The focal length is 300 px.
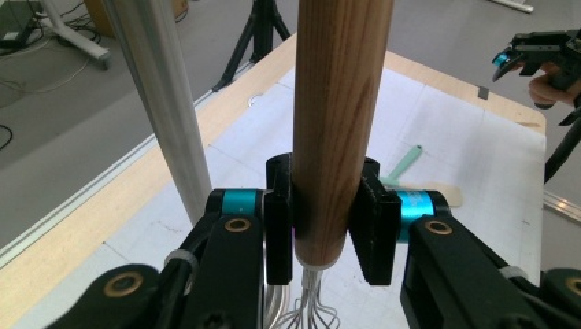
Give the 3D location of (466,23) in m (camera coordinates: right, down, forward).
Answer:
(1.278, -1.019, 2.144)

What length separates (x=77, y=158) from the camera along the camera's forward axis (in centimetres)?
117.9

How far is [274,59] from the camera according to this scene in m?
0.659

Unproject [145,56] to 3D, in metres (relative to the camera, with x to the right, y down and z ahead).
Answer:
(-0.047, -0.035, 0.096)

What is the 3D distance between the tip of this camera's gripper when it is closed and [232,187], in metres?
0.340

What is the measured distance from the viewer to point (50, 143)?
3.970ft

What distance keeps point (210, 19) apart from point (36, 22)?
93.3cm

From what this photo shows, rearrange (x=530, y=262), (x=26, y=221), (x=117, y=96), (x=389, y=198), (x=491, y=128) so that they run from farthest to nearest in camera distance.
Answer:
(x=117, y=96)
(x=26, y=221)
(x=491, y=128)
(x=530, y=262)
(x=389, y=198)

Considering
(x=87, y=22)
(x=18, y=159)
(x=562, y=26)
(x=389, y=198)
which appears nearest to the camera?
(x=389, y=198)

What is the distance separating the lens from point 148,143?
4.097 feet

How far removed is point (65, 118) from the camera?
129.5 centimetres

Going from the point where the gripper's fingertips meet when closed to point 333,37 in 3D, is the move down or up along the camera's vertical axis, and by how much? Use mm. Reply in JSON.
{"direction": "up", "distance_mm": 34}

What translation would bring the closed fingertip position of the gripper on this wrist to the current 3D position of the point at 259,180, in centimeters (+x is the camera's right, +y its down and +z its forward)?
(-5.6, 1.7, 33.5)

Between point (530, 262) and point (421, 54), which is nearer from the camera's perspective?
point (530, 262)

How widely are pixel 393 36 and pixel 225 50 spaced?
1.090 metres

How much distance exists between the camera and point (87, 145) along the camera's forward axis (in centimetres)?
121.9

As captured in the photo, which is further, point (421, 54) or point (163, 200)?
point (421, 54)

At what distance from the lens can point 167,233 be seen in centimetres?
38.6

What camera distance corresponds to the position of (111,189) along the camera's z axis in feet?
1.428

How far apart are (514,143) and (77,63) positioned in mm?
1860

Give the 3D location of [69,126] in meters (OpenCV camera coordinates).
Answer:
(-0.954, -0.161, 1.270)

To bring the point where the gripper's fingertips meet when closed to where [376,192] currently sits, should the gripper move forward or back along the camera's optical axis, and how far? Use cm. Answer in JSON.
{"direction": "back", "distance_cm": 3.2}

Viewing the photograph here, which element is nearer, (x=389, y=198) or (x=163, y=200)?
(x=389, y=198)

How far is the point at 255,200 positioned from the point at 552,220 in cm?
154.8

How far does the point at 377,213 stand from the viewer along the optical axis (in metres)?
0.077

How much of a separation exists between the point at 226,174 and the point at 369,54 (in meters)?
0.402

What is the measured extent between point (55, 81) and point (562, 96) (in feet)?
6.056
